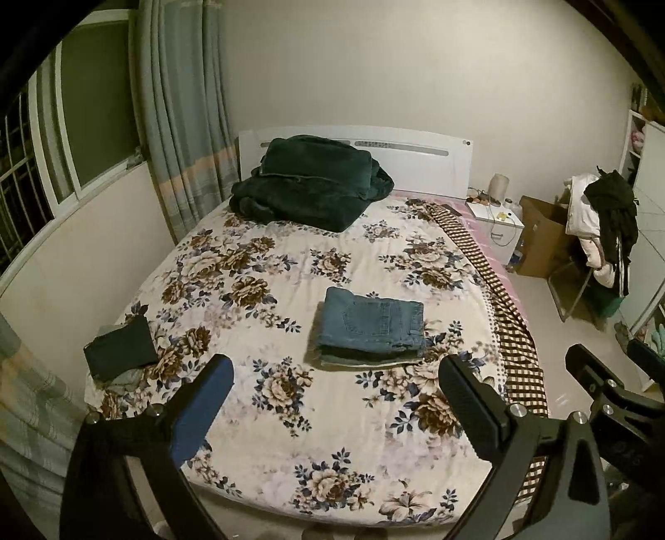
Between the point at (302, 393) and the dark green blanket at (312, 187), the more distant from the lens is the dark green blanket at (312, 187).
The z-distance from the camera to the pants at (372, 324) is seven hundred seventy-two millimetres.
The camera sees the bed at (257, 415) at a depth of six hundred forty-three millimetres.
Along the camera's viewing axis, the dark folded garment at (120, 351) is six hundred eighty-four millimetres out.
The z-distance from the camera to the headboard at (415, 160) is one thousand six hundred twenty-four millimetres.
Measured in 3D, the distance from the headboard at (415, 160) to the pants at (372, 324) is one thousand four hundred fourteen millimetres.
Judging by eye, the point at (474, 109) is one thousand three hundred three millimetres from the camera.
The point at (388, 299) lies at roughly eight hundred forty-four millimetres from the camera.
